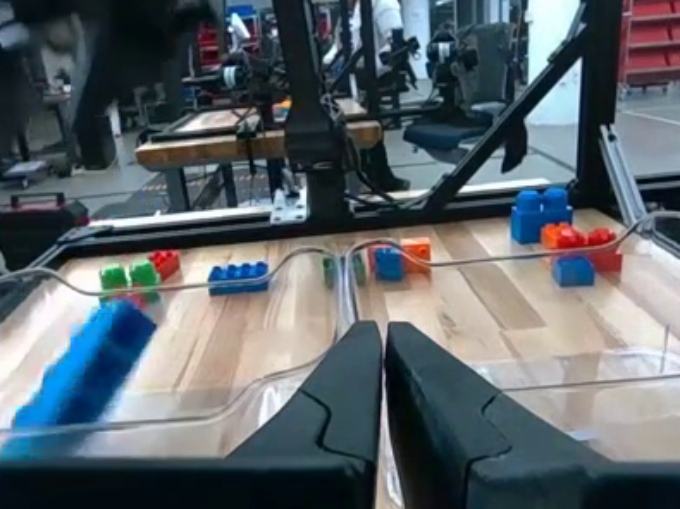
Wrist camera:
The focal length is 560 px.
viewer distance to point column 465, row 480: 6.2 centimetres.
nearer to lens (point column 241, row 270 / point column 167, row 7): Point column 167, row 7.
nearer item, point column 365, row 195 vs point column 622, row 286: Point column 622, row 286.
real distance point column 365, row 195 to point column 465, row 480: 75.6 centimetres.
z offset point column 173, row 183 from point column 272, row 294: 123.1 centimetres.
d(point column 167, row 7, point column 272, row 294): 34.5 centimetres.
